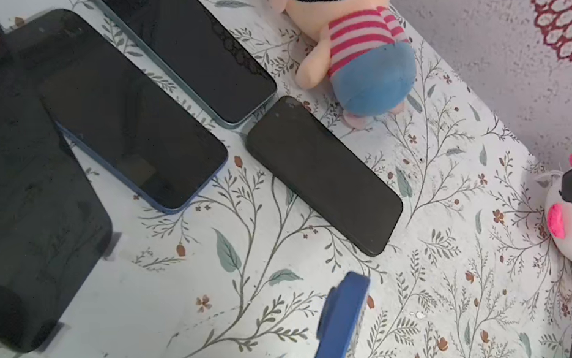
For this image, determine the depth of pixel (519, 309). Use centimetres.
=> 38.8 centimetres
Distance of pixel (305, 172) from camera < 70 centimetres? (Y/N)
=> Y
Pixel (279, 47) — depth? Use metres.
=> 0.425 metres
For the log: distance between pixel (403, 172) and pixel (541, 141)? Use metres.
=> 0.309 metres
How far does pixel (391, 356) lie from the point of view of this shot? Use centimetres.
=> 31.2 centimetres
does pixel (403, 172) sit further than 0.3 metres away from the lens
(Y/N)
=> Y
